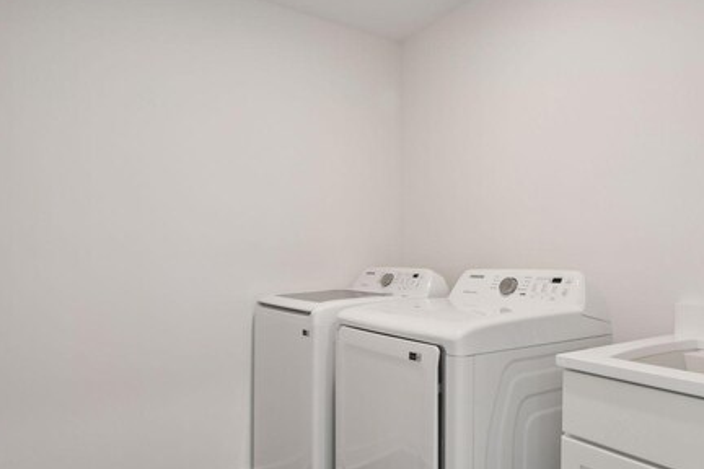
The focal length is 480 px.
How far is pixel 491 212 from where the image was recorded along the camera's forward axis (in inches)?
86.5

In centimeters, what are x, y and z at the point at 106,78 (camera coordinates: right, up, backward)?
(-98, 62, -212)

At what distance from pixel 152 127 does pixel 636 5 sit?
6.36 feet

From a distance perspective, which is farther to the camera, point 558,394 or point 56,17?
point 56,17

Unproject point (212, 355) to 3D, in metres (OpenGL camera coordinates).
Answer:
(-0.63, -0.56, -2.24)

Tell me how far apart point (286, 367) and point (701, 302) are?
4.95 feet

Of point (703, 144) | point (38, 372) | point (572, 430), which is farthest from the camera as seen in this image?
point (38, 372)

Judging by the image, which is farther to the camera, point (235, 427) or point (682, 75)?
point (235, 427)

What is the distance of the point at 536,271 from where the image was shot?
1745 millimetres

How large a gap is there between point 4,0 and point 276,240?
52.5 inches

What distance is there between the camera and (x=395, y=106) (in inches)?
113

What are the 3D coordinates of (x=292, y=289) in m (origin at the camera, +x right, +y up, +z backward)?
(-0.29, -0.28, -2.45)

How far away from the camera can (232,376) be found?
7.47 ft

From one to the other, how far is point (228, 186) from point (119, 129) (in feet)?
1.58

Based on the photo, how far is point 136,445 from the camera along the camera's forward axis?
2.08 meters

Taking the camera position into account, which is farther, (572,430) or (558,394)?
(558,394)

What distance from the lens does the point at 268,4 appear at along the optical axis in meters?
2.49

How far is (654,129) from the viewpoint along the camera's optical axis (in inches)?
61.3

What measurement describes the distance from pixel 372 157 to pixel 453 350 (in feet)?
5.56

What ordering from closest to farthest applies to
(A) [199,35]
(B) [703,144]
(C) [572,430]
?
(C) [572,430] < (B) [703,144] < (A) [199,35]

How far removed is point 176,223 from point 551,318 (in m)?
1.62

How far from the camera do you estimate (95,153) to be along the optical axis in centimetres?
208

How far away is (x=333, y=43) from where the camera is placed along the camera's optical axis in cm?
267
